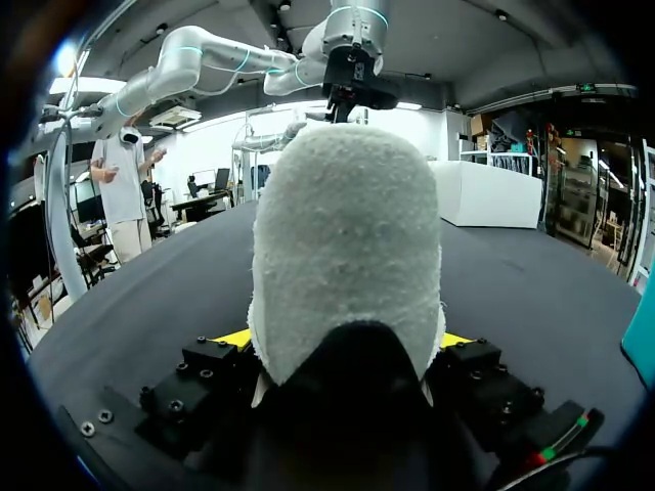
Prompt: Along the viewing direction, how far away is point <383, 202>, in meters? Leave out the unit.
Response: 0.063

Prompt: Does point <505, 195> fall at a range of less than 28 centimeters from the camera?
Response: no

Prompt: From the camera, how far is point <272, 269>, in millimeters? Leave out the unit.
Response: 66

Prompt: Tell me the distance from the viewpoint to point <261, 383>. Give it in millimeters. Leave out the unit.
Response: 77

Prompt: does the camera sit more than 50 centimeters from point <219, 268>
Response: no

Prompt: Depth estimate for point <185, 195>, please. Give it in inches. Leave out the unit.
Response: 161.2

